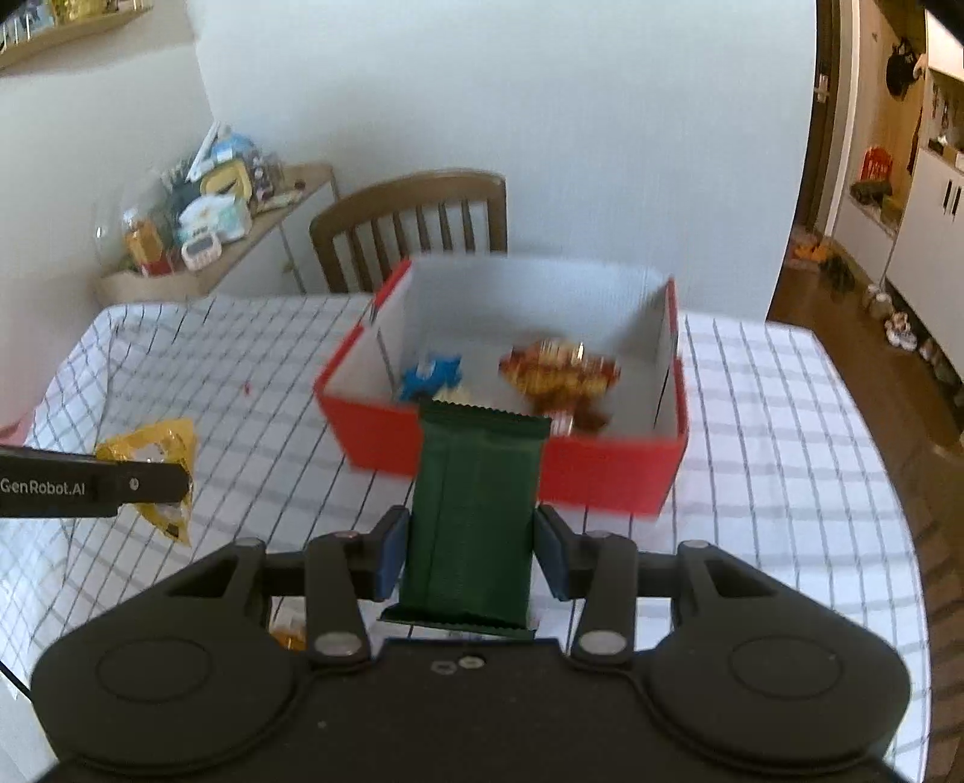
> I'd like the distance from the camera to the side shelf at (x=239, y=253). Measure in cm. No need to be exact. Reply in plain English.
In camera coordinates, the side shelf at (x=239, y=253) has a depth of 77 cm.
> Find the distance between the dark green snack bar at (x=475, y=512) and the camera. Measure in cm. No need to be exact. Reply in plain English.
The camera is separated from the dark green snack bar at (x=475, y=512) by 14 cm.
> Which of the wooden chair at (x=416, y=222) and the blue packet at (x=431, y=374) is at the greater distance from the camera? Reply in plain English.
Given the wooden chair at (x=416, y=222) and the blue packet at (x=431, y=374), the farther one from the lens is the wooden chair.
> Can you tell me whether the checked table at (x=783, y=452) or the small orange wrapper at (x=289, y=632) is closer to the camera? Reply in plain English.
Comparing how far the checked table at (x=783, y=452) and the small orange wrapper at (x=289, y=632) are from the camera, the nearer is the small orange wrapper.
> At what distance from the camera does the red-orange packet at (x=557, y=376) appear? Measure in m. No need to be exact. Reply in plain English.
From where the picture was taken, the red-orange packet at (x=557, y=376) is about 0.39 m away.
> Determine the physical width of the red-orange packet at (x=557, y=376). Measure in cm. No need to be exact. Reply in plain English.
The width across the red-orange packet at (x=557, y=376) works out to 5 cm.
